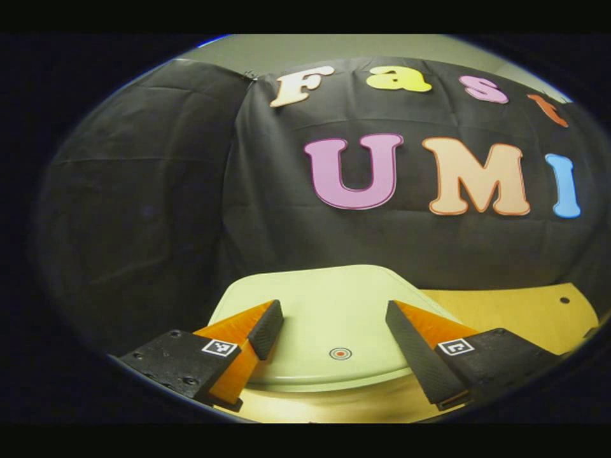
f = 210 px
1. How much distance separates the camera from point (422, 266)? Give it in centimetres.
58.1 cm
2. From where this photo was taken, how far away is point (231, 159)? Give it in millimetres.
745 mm
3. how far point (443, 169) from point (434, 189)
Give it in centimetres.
7.5 cm
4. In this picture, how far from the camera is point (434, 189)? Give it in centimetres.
49.0 cm
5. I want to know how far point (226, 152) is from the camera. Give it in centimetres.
72.6 cm
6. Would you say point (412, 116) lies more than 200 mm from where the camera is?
yes
